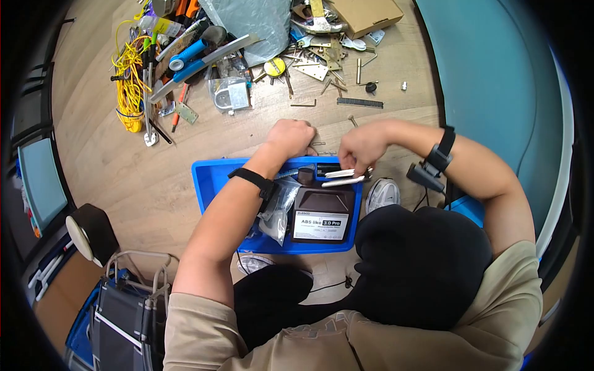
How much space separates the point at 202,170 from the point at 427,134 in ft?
1.718

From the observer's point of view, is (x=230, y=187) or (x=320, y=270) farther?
(x=320, y=270)

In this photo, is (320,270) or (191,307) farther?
(320,270)

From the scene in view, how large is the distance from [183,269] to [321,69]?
0.503 meters

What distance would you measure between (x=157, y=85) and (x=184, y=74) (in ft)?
0.386

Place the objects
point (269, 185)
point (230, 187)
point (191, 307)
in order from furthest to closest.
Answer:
1. point (269, 185)
2. point (230, 187)
3. point (191, 307)

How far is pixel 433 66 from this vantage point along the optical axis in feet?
1.239

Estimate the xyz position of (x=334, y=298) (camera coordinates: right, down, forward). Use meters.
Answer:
(0.187, 0.522, 0.769)

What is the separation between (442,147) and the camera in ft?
0.707

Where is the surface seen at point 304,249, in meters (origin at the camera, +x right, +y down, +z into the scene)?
(0.029, 0.189, 0.560)

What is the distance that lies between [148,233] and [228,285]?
2.259ft

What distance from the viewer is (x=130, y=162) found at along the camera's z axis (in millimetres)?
527

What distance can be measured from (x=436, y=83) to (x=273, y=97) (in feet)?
1.634

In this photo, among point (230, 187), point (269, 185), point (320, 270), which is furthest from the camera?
point (320, 270)

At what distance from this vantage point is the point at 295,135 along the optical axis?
0.383 meters

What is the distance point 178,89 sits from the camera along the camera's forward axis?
42.8 centimetres

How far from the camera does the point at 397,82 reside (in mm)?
416

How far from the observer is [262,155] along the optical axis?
0.347 meters

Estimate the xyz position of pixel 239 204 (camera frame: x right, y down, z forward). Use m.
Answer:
(-0.086, 0.026, 0.285)

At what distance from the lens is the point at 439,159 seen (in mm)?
221

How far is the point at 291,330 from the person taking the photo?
0.732ft

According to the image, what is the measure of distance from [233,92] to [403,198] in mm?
599
